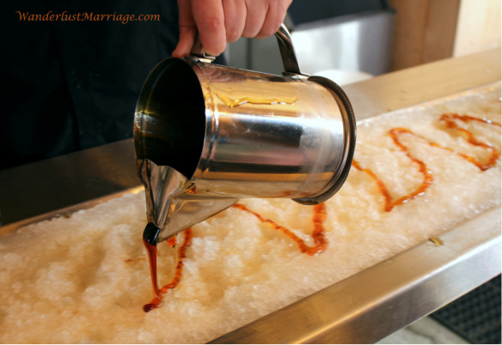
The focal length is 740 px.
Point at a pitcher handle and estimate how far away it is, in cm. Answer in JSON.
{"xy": [282, 48], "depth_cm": 62.5}
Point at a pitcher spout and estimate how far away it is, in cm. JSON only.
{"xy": [174, 200], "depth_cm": 54.7}
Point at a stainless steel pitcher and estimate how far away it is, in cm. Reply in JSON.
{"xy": [237, 138], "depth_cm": 52.7}
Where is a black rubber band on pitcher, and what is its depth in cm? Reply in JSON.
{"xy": [352, 144], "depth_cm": 59.3}
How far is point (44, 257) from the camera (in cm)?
64.7
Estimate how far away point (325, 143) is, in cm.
57.4
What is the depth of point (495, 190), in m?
0.756
